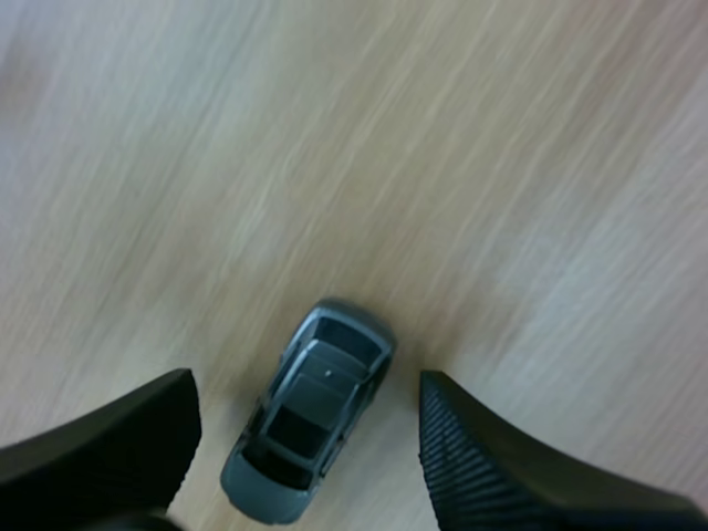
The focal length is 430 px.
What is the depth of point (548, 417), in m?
0.127
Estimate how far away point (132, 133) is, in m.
0.115
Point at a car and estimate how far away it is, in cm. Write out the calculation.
Location: (335, 360)
Opposite edges: (266, 392), (348, 435)
Apparent size = √((348 − 266)² + (435 − 392)²) = 93 px
Physical size ≈ 2.4 cm
Distance from the camera = focal length × physical size / apparent size = 430 × 2.4 / 93 = 11.1 cm
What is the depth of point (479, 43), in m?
0.106
